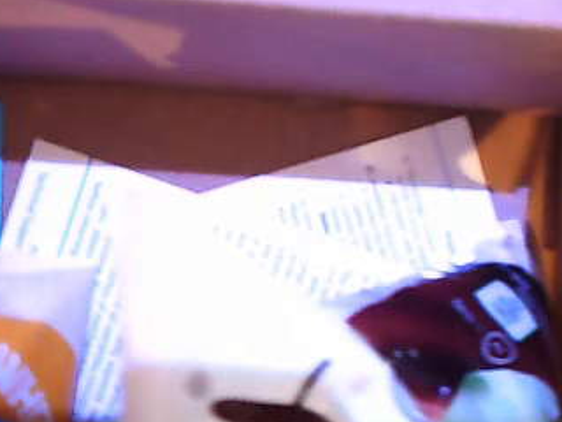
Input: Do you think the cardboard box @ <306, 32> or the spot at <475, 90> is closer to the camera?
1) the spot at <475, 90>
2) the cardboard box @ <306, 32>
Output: 2)
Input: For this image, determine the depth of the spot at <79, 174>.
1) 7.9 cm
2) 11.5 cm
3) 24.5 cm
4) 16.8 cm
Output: 4)
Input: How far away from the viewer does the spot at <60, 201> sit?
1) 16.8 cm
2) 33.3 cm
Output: 1)
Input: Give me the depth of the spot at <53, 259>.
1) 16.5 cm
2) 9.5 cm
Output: 1)
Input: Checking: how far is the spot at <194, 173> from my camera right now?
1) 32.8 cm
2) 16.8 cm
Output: 2)
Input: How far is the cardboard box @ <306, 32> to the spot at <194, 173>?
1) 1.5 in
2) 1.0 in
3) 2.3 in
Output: 3)
